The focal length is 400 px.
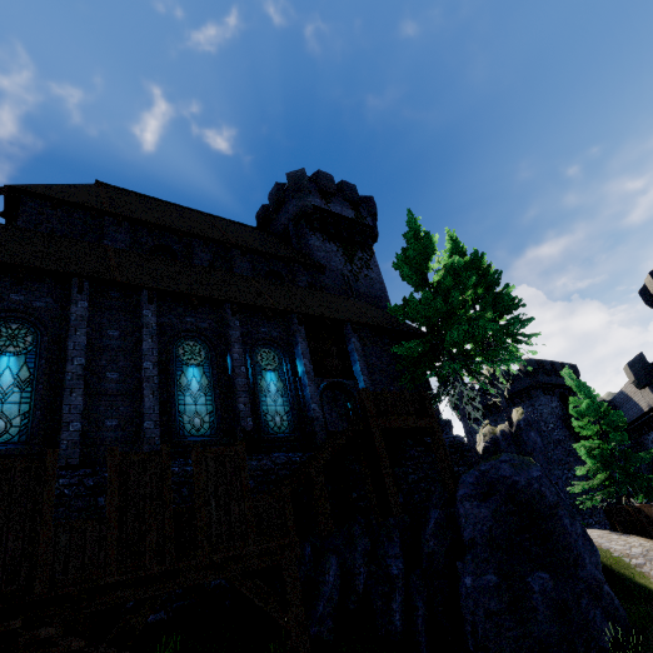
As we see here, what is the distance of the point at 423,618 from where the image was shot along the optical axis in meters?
12.0

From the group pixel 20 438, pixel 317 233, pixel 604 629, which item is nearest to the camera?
pixel 20 438

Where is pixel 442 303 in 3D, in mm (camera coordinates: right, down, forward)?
(4984, -962, 17152)

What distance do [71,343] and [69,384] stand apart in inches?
51.1

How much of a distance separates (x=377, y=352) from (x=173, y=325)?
385 inches

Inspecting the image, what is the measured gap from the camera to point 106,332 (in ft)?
42.3

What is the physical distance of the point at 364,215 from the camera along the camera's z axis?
30959 mm

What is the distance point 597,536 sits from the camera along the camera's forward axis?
69.6 ft

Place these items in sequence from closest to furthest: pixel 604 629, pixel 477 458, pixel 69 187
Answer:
pixel 604 629 < pixel 477 458 < pixel 69 187

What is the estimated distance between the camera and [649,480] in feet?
74.7

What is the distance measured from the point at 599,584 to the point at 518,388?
32.7 m

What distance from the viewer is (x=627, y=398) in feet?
106

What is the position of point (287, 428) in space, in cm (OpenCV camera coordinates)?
(-145, 383, 1481)

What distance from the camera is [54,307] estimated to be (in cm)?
1242

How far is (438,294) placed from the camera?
58.9 feet

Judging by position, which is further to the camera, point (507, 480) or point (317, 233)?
point (317, 233)

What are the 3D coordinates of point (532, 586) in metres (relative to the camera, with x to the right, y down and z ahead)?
(6.19, 7.79, 11.49)

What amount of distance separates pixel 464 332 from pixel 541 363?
3195 cm

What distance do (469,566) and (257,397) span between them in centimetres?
896

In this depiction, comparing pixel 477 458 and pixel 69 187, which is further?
pixel 69 187

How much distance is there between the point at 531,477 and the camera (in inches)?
505

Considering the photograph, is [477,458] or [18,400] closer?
[18,400]

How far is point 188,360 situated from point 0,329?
17.0ft
